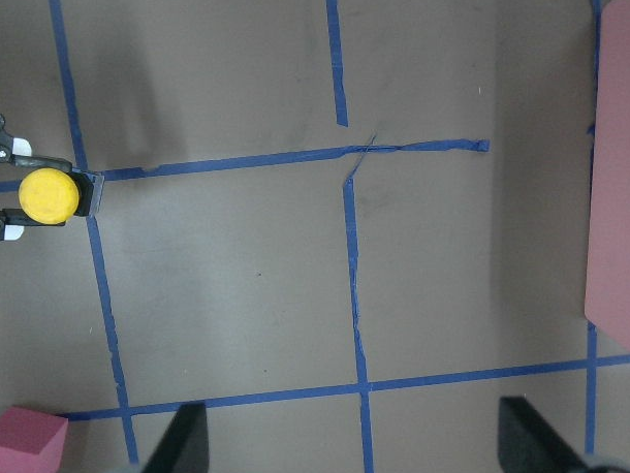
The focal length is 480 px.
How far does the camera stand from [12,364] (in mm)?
472

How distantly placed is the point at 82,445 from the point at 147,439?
0.067 meters

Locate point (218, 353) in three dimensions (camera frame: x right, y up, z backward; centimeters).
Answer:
(-9.6, -11.7, -47.7)

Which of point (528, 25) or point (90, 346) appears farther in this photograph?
point (90, 346)

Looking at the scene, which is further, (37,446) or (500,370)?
(500,370)

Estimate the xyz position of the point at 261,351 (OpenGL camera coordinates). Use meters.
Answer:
(-0.053, -0.115, -0.477)

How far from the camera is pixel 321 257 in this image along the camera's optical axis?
1.519 ft

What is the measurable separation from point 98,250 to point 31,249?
6.3 cm

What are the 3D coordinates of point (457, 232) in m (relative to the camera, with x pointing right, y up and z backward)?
(0.137, 0.003, -0.463)

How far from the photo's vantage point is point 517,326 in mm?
482

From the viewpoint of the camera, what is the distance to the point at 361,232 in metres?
0.460

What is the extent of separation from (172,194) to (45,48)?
16.7cm

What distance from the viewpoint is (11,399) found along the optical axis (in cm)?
47.8

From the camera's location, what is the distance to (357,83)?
17.14 inches

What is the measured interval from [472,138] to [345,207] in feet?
0.439

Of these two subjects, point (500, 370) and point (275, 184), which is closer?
point (275, 184)

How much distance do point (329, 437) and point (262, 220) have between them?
23.6 centimetres

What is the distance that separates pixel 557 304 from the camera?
1.573 feet

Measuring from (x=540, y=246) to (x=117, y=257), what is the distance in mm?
409

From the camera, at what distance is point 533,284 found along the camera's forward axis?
0.475 metres

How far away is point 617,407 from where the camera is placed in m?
0.502
